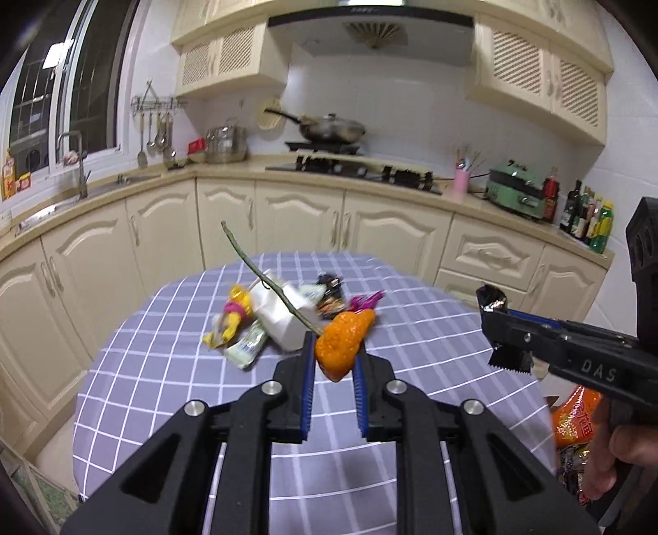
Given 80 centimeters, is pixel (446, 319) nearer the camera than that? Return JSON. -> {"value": true}
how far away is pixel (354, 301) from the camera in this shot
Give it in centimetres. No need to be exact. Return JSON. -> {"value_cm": 30}
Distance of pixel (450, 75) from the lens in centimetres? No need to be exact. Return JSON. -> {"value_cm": 93}
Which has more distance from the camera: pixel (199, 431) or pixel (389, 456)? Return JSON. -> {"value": "pixel (389, 456)"}
